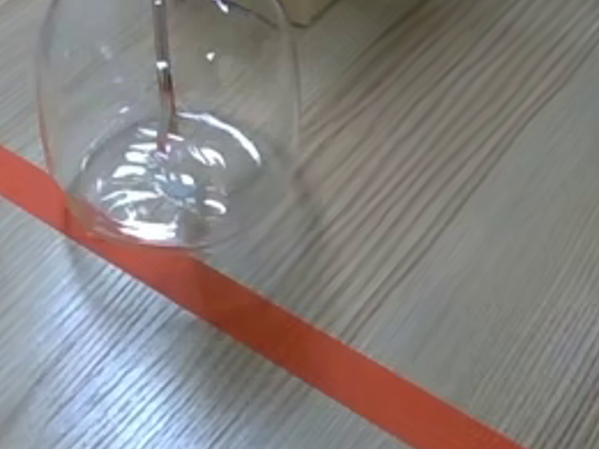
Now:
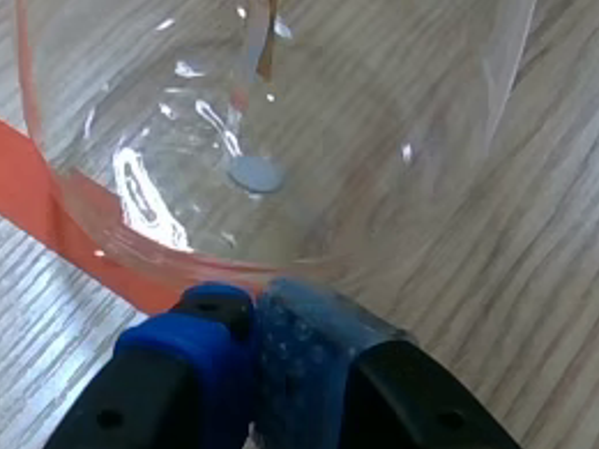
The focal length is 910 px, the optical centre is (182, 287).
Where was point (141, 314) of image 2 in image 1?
[110, 265]
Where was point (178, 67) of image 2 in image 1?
[137, 133]
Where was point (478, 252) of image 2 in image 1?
[300, 227]
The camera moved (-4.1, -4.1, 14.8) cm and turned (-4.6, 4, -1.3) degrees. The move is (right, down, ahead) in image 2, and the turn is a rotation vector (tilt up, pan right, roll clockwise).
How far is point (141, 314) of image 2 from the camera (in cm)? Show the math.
Match in image 1: (110, 265)
Lens distortion: small
Corrected for the turn = (110, 265) rotated by (4.6, -4, 1.3) degrees = (46, 189)
Disparity in y = 189 - 314 = -125 px
Pixels from centre = 189 - 287 = -98 px
Depth = (focal length * move down - pixels from centre * move ahead) / disparity = (910 * (-4.1) - (-98) * 14.8) / (-125) = (-3731 - (-1450.4)) / (-125) = -2280.6 / (-125) = 18.2 cm
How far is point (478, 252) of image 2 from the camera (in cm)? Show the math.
Match in image 1: (300, 227)
Lens distortion: small
Corrected for the turn = (300, 227) rotated by (4.6, -4, 1.3) degrees = (239, 156)
Disparity in x = 239 - 478 = -239 px
Pixels from centre = 239 - 182 = 57 px
Depth = (focal length * move right - pixels from centre * move ahead) / disparity = (910 * (-4.1) - 57 * 14.8) / (-239) = (-3731 - 843.6) / (-239) = -4574.6 / (-239) = 19.1 cm
